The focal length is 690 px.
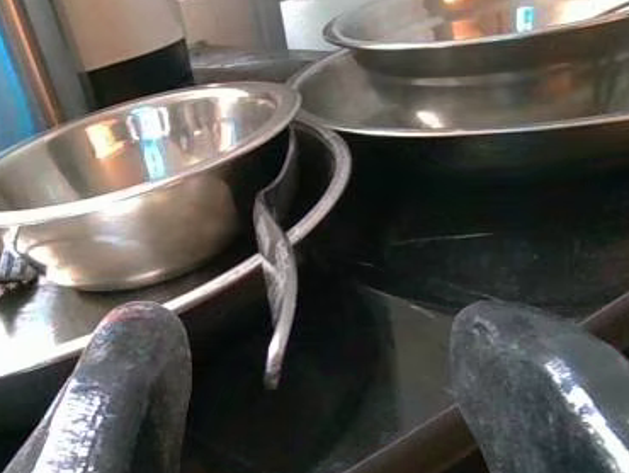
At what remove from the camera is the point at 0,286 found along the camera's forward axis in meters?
0.242

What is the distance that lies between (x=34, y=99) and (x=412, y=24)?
20.5cm

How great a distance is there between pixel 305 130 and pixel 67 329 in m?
0.105

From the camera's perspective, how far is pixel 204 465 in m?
0.145

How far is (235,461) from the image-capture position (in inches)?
5.69

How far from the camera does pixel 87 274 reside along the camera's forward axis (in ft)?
0.696

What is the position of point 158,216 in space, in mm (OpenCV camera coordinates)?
(-46, -6, 198)

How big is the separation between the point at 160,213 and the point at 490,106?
125mm

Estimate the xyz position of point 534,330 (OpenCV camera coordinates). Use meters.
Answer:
(0.026, 0.011, 0.084)

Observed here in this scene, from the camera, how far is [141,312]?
9.3cm

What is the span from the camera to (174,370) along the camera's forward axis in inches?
3.32

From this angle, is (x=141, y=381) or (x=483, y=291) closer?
(x=141, y=381)

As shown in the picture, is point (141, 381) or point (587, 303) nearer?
point (141, 381)

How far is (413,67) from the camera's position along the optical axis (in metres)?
0.253

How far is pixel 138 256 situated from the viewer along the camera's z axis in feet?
0.683

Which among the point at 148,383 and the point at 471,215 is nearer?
the point at 148,383

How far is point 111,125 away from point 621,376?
0.237 meters
